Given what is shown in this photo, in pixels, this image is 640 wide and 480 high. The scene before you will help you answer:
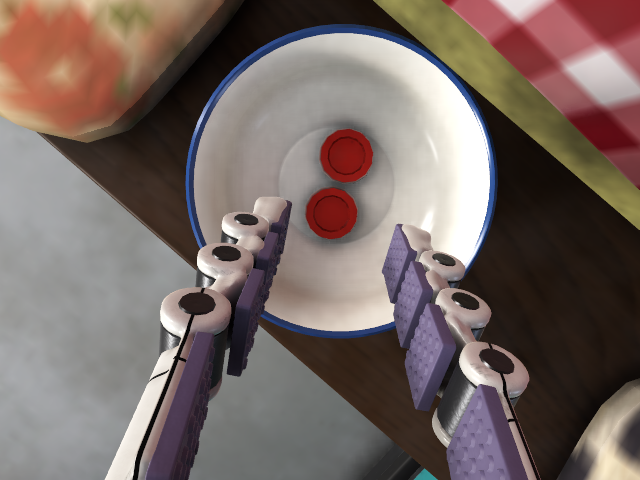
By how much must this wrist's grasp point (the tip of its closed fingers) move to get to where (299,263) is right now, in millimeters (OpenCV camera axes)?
(-19, 7, 101)

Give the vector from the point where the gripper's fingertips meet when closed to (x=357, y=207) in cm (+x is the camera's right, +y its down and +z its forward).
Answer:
(1.6, -2.6, 10.0)

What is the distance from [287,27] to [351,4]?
0.039 m

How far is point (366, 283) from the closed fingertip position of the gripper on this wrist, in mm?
101

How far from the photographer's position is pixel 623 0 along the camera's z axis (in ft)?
0.327

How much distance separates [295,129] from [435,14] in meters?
0.099

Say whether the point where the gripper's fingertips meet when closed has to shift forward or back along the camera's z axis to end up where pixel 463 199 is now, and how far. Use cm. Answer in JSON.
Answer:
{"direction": "forward", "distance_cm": 7.3}

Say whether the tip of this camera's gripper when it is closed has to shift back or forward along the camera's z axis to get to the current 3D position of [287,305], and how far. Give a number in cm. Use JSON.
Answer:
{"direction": "forward", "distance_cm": 7.5}

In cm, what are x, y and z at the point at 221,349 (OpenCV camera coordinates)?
(-2.2, 2.4, 9.4)

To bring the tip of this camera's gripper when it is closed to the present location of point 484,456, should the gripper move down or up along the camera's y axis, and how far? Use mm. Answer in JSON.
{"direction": "down", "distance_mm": 34}

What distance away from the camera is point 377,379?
0.920 feet

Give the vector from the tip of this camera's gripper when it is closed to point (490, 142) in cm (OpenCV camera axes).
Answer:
(7.4, -5.3, 4.9)

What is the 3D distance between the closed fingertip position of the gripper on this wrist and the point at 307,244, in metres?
0.106

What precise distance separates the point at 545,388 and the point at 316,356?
0.156 metres

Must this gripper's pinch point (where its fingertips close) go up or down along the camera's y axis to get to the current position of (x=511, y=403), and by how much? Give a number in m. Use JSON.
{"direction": "down", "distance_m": 0.026}

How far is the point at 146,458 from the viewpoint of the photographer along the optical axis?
0.197ft

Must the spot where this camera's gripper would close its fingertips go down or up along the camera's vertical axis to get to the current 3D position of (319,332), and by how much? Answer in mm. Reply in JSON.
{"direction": "down", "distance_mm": 40}

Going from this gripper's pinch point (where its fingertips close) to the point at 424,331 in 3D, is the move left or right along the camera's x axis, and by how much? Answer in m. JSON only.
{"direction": "right", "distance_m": 0.021}

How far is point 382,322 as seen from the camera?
21.6 centimetres

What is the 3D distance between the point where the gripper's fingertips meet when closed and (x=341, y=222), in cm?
10.0
